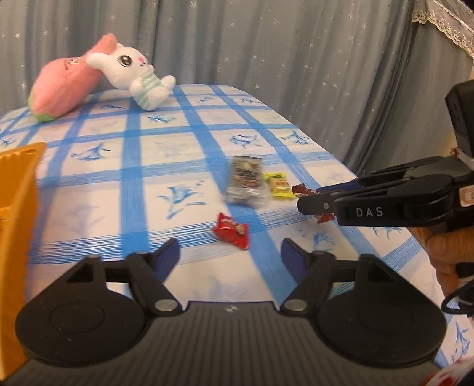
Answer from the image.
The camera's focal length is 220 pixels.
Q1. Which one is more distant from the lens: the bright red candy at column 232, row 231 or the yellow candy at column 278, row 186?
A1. The yellow candy

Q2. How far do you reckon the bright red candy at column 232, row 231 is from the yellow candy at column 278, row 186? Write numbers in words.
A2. Four inches

